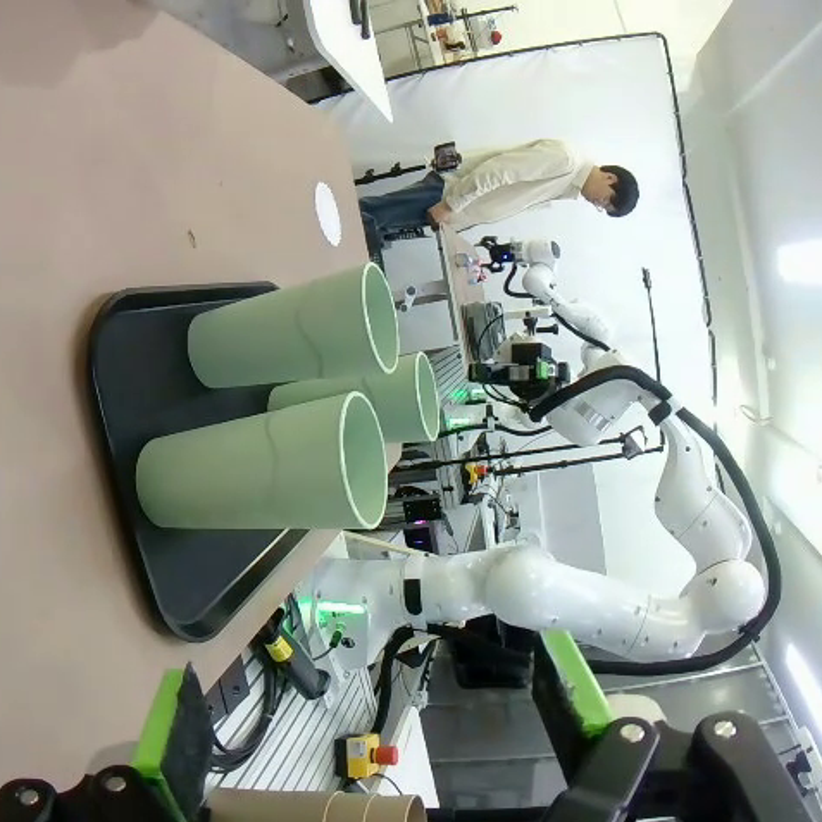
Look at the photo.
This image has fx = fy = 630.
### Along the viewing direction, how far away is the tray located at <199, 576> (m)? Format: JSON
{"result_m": 0.460}

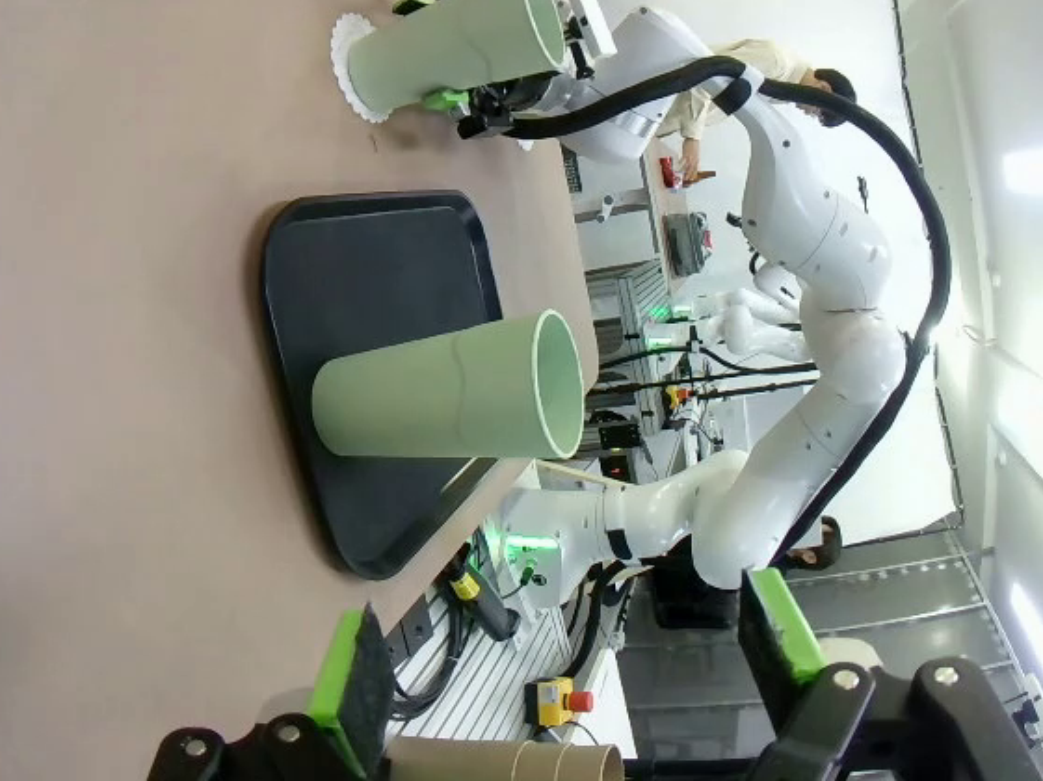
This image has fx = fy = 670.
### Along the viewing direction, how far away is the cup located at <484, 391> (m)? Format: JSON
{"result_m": 0.353}

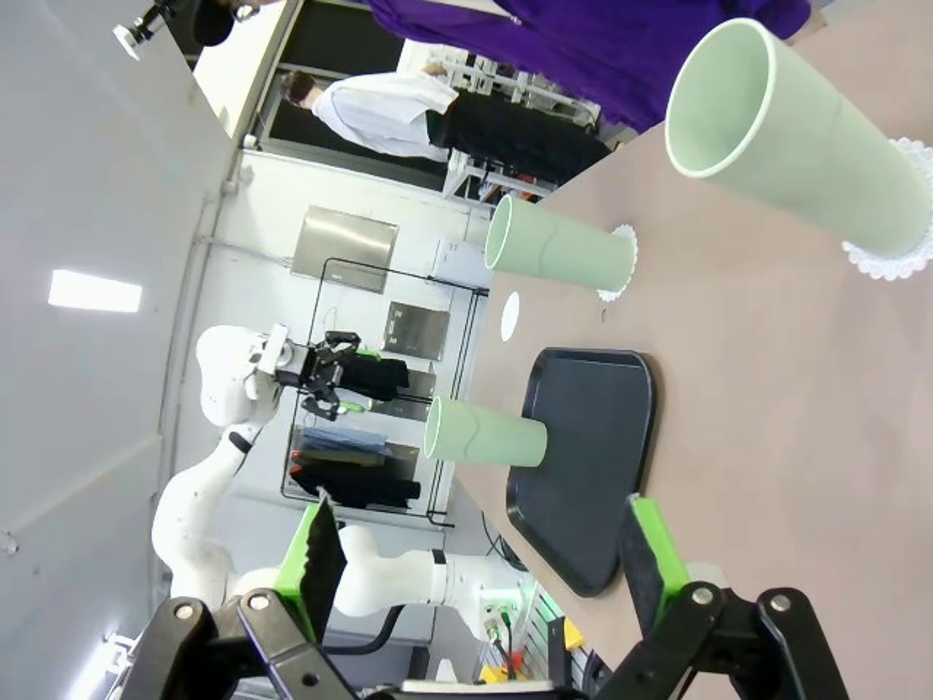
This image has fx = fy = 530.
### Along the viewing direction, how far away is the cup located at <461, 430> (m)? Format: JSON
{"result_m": 0.679}

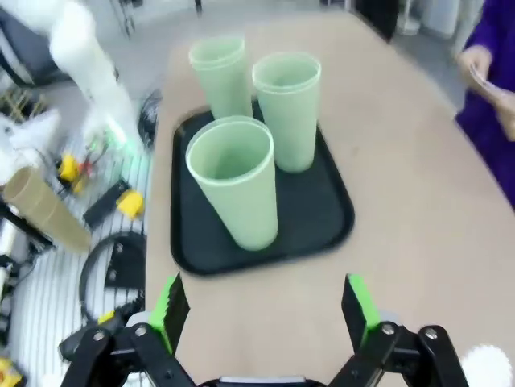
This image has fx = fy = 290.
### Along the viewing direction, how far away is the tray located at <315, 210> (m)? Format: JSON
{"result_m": 0.411}

